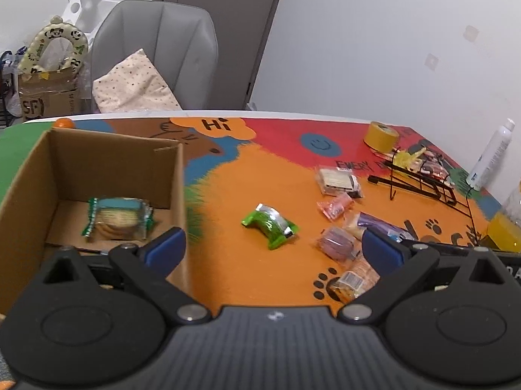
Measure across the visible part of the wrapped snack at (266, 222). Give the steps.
True size ~ 5.7 cm
Edges: (253, 210), (286, 241)
Size in the image = sqrt((286 - 253)**2 + (241 - 210)**2) = 45 px
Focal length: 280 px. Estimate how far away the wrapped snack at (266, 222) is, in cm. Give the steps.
Depth = focal length * true size / size in the image = 280 * 5.7 / 45 = 35.5 cm
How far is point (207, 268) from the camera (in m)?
0.28
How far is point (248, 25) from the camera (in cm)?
188.1
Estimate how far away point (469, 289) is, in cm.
5.8
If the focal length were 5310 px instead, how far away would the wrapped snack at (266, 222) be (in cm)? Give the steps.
Depth = focal length * true size / size in the image = 5310 * 5.7 / 45 = 672.6 cm
